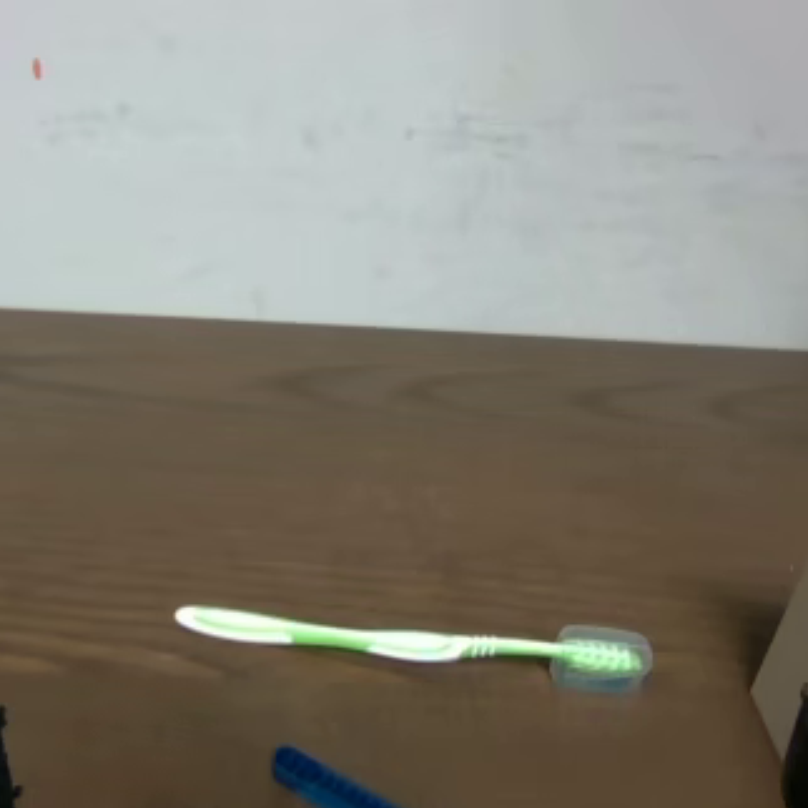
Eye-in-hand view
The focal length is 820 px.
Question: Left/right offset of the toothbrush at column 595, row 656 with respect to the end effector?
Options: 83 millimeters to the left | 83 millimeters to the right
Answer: 83 millimeters to the right

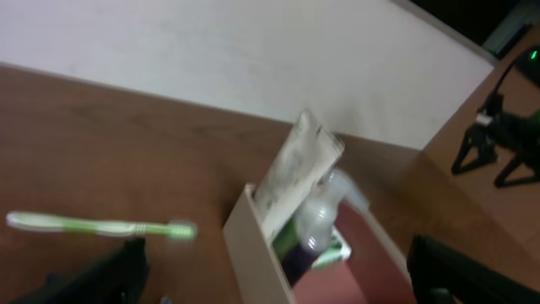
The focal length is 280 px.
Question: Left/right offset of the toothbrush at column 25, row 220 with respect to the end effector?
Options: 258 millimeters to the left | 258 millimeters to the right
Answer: 258 millimeters to the left

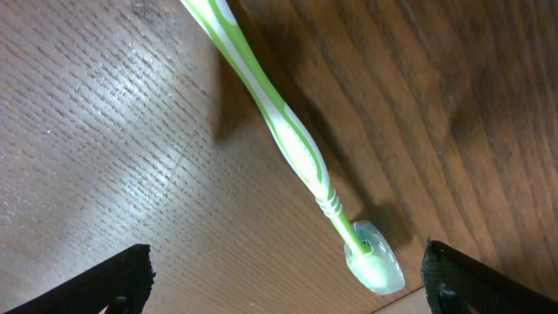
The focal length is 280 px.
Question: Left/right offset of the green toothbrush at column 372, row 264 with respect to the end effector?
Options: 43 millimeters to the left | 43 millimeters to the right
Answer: 43 millimeters to the right

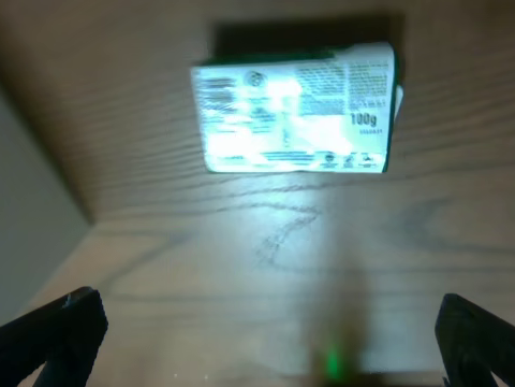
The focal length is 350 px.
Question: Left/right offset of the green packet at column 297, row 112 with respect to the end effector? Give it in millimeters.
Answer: 14 millimeters to the right.

